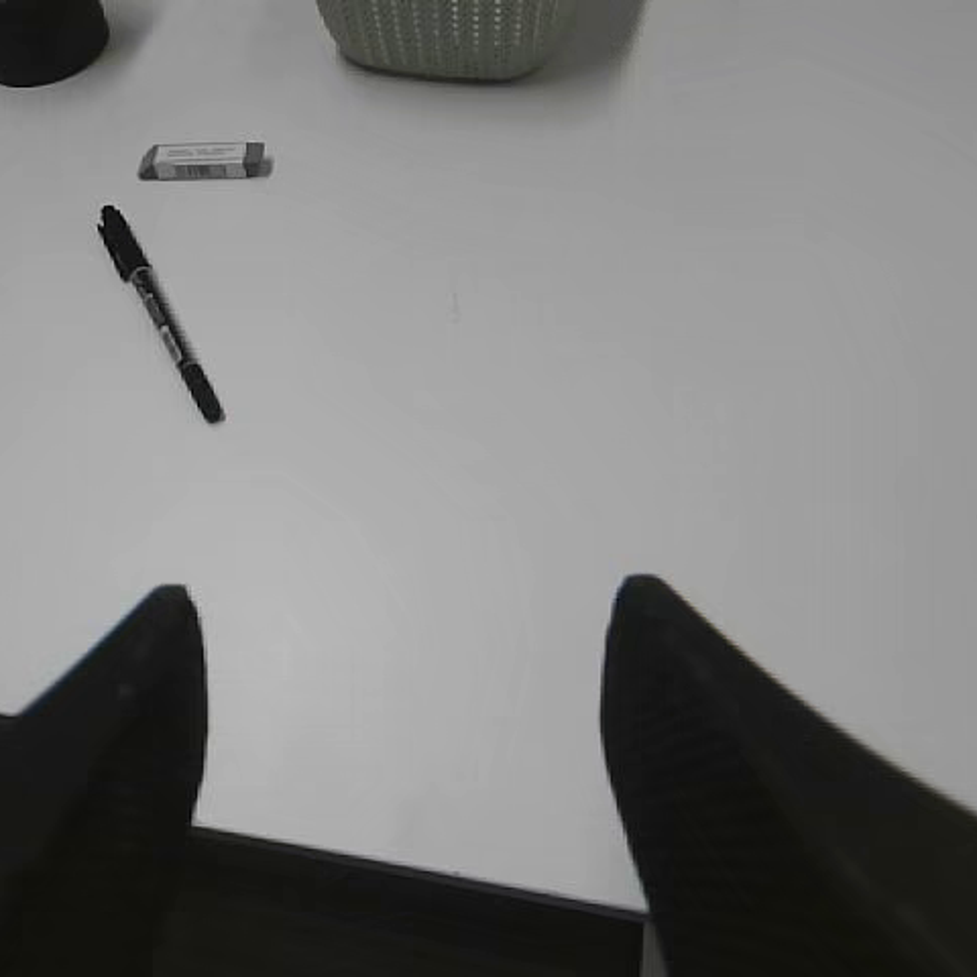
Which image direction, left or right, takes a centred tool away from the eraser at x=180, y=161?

right

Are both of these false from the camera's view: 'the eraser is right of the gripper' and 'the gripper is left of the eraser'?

yes

